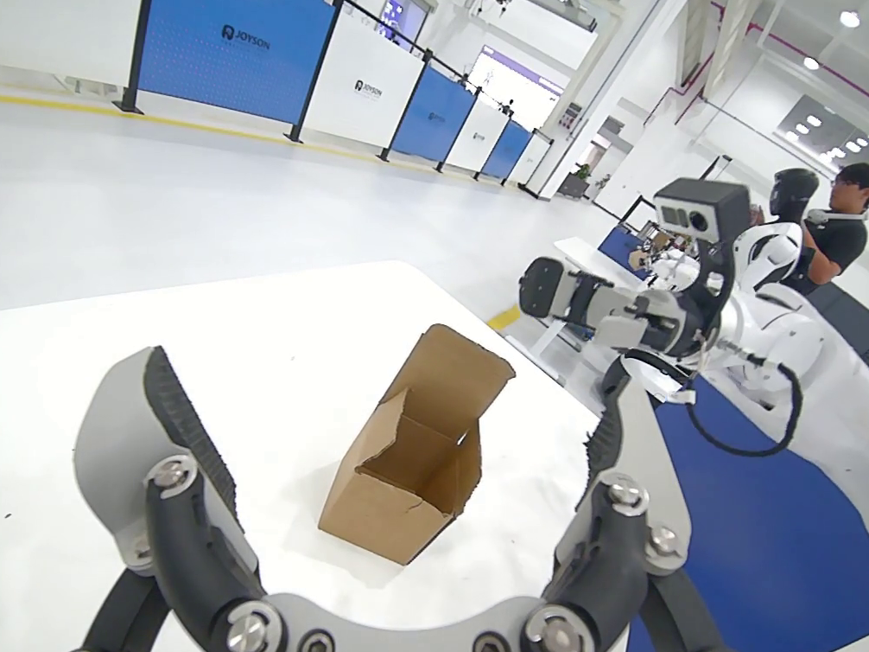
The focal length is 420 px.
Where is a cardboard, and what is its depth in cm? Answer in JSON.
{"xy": [410, 471], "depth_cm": 36.5}
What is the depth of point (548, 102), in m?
6.204
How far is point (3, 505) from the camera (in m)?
0.241
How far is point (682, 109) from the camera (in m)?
5.880
